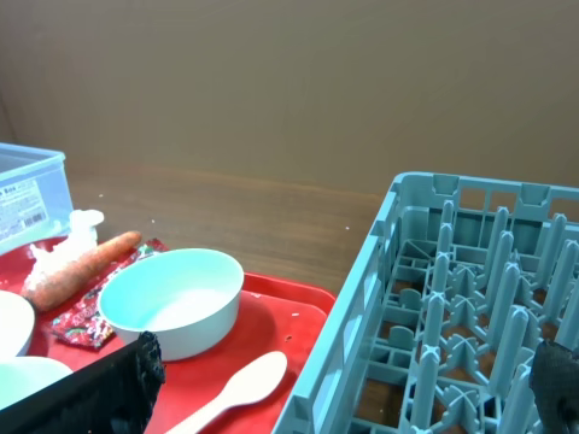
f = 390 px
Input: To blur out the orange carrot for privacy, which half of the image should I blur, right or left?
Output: Left.
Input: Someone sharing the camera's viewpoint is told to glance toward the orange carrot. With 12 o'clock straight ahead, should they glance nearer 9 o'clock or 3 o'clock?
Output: 9 o'clock.
